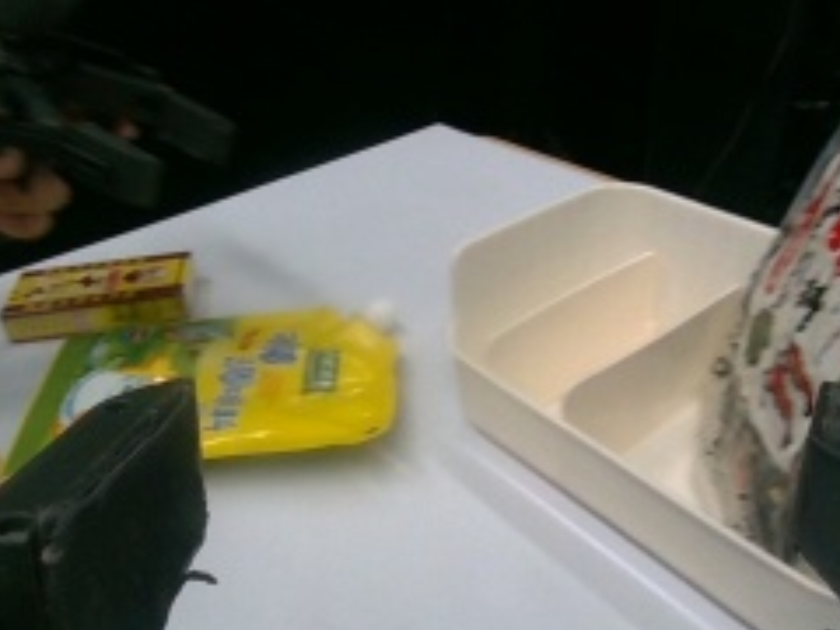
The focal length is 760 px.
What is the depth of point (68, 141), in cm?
33.4
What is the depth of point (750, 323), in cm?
33.6
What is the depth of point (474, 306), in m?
0.390
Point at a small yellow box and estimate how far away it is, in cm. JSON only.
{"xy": [75, 299], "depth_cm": 50.4}
